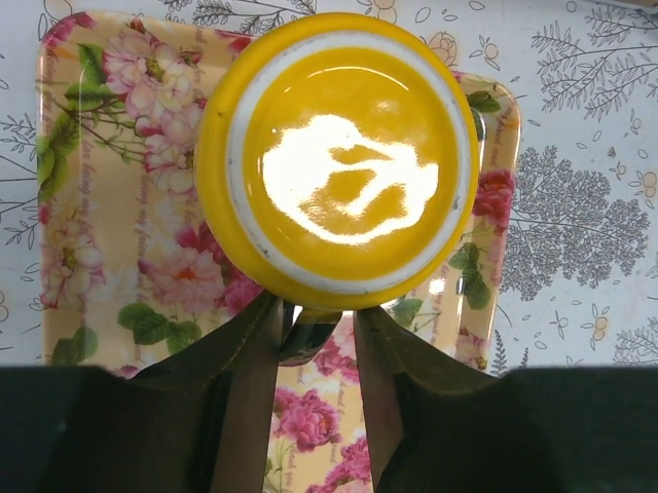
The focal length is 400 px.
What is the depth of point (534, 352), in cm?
25.0
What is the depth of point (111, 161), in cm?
16.8
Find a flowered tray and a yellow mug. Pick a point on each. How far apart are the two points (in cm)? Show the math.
Flowered tray: pixel (138, 277), depth ≈ 17.8 cm
Yellow mug: pixel (336, 164), depth ≈ 10.3 cm
Gap across the image ≈ 9.2 cm
Depth gap = 17.8 - 10.3 = 7.5 cm
Distance = √(gap across the image² + depth gap²) = √(9.2² + 7.5²) = 11.9 cm
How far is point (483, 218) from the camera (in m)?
0.215
